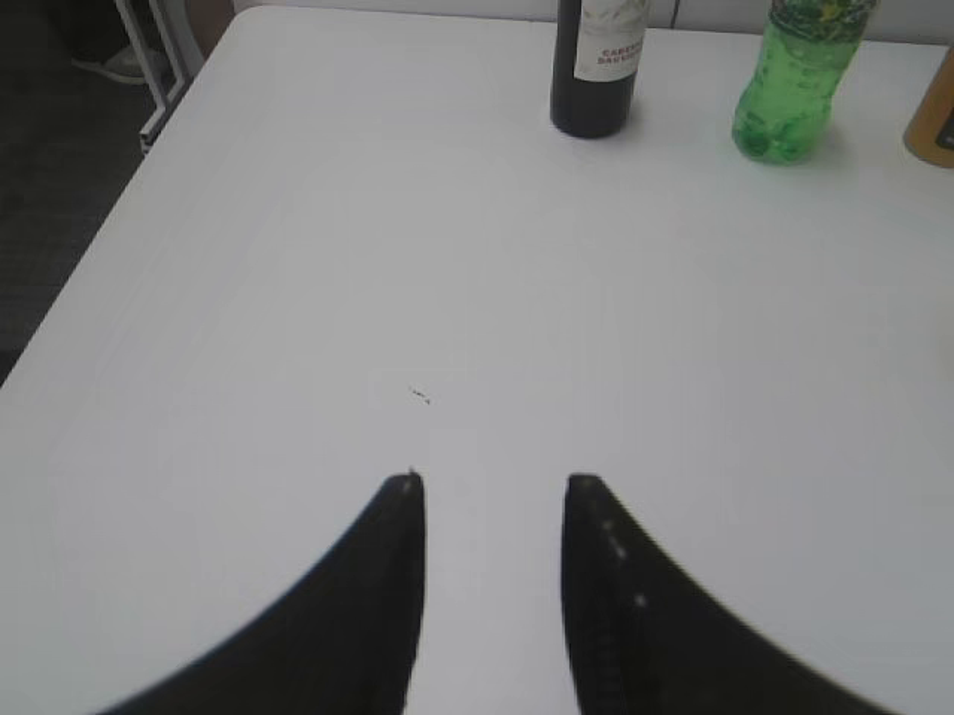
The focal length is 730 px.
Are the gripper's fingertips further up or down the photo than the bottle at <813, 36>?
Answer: down
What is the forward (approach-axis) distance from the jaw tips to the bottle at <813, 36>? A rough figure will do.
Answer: roughly 14 inches
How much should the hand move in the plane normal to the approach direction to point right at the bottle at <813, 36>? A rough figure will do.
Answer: right: 7 inches, then up: 3 inches
